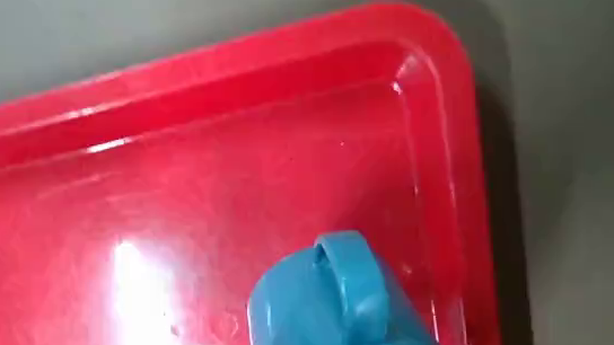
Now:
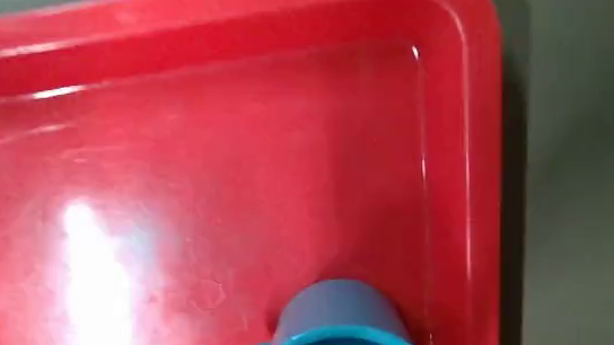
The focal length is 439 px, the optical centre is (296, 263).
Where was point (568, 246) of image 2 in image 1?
[574, 262]
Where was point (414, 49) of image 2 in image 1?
[396, 85]
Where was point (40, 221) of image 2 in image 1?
[74, 264]
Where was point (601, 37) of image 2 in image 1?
[580, 58]
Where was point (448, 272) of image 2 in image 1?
[448, 293]
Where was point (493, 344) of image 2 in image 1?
out of view
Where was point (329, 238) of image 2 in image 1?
hidden
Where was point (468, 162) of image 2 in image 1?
[453, 187]
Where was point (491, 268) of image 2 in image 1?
[487, 288]
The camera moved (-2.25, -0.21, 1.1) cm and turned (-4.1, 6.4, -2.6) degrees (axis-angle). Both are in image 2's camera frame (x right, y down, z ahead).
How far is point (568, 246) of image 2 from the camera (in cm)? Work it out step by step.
In image 1: (574, 262)
Lens distortion: small
Without the rotation = (574, 262) rotated by (4.1, -6.4, 2.6) degrees = (510, 242)
Disparity in x = 510 − 568 = -58 px
Pixels from centre = 510 − 296 = 214 px
Depth = (focal length × move right − pixels from centre × move ahead) / disparity = (439 × (-2.25) − 214 × 1.1) / (-58) = (-987.75 − 235.4) / (-58) = -1223.15 / (-58) = 21.1 cm
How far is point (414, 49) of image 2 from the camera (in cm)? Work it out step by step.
In image 1: (396, 85)
Lens distortion: small
Without the rotation = (396, 85) rotated by (4.1, -6.4, 2.6) degrees = (357, 55)
Disparity in x = 357 − 414 = -57 px
Pixels from centre = 357 − 296 = 61 px
Depth = (focal length × move right − pixels from centre × move ahead) / disparity = (439 × (-2.25) − 61 × 1.1) / (-57) = (-987.75 − 67.1) / (-57) = -1054.85 / (-57) = 18.5 cm
